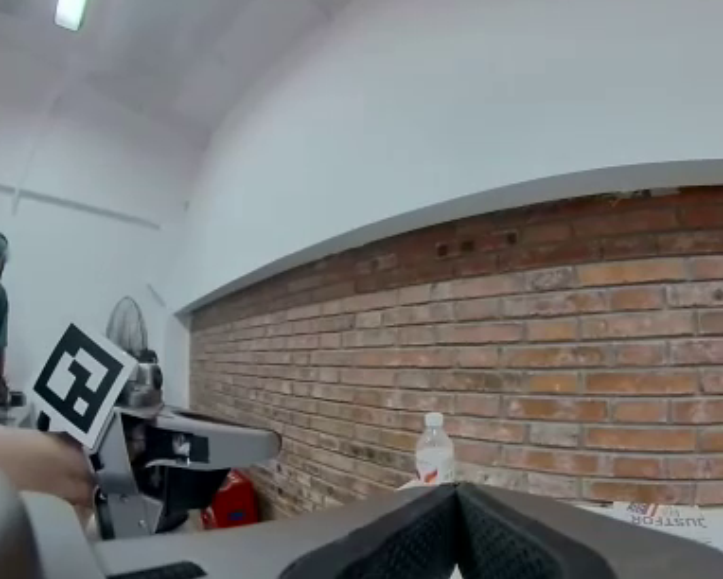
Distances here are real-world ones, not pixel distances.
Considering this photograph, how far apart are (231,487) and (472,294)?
1.298 m

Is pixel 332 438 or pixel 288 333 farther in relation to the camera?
pixel 288 333

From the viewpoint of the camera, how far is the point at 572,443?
0.420 m

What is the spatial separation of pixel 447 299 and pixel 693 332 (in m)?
0.579

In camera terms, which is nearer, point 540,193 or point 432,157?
point 540,193

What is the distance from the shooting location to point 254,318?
1504 millimetres

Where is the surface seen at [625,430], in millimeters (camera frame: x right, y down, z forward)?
(502, 266, 352)

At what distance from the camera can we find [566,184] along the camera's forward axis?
0.472 meters

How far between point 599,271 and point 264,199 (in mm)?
1316

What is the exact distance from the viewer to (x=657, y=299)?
369mm

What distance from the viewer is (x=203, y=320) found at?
2.172 meters

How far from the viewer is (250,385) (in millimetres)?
1434

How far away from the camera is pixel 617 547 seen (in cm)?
3.3

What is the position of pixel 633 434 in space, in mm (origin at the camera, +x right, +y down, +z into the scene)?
(513, 271, 338)

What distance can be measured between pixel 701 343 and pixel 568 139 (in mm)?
493

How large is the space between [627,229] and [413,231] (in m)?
0.574

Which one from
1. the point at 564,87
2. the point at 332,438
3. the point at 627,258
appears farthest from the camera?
the point at 332,438

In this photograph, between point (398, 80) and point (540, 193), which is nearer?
point (540, 193)

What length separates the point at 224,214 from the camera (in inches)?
68.14

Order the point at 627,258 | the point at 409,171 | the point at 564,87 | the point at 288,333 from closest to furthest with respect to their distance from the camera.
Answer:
the point at 627,258
the point at 564,87
the point at 409,171
the point at 288,333

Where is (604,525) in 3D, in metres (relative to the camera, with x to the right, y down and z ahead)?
(0.065, 0.067, 0.044)

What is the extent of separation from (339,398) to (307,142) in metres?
0.989

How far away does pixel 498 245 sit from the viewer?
2.148 ft
